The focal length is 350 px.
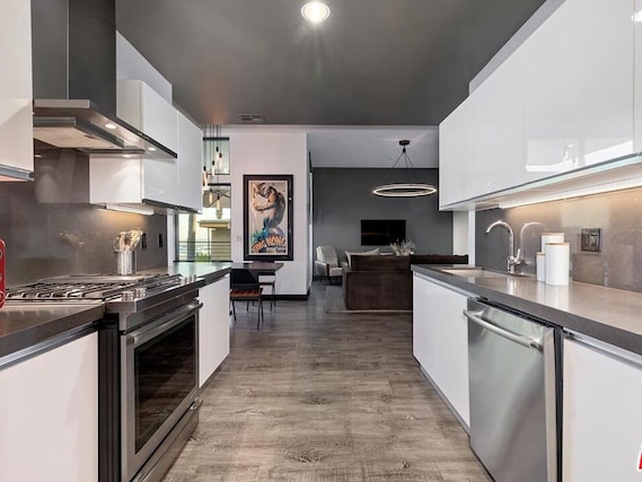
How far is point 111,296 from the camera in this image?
4.53 feet

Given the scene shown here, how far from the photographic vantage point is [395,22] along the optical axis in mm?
2388

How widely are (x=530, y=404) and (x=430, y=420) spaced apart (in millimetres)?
1057

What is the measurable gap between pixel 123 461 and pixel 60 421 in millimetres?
345

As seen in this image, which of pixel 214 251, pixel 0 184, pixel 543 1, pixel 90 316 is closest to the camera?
pixel 90 316

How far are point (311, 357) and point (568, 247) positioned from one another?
91.3 inches

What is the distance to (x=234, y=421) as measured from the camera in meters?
2.15

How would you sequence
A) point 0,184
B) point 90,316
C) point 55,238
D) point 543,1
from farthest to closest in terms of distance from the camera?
point 543,1
point 55,238
point 0,184
point 90,316

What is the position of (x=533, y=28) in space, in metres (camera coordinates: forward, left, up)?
(2.41, -1.50, 1.50)

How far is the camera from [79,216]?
2.00m

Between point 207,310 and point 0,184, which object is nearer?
point 0,184

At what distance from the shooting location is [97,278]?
6.37 ft

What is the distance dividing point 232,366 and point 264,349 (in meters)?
0.49

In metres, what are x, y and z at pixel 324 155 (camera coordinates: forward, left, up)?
(8.27, -0.09, 2.05)

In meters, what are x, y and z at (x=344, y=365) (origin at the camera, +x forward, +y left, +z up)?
(3.05, -0.21, -1.09)

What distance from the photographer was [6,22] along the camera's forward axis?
1151 millimetres

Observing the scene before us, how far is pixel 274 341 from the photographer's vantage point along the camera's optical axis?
3.78 m

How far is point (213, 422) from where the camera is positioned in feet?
7.02

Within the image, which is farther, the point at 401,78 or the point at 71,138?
the point at 401,78

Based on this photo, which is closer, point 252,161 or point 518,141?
point 518,141

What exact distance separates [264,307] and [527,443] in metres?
4.72

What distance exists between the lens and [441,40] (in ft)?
8.52

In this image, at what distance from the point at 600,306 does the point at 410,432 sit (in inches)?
51.4
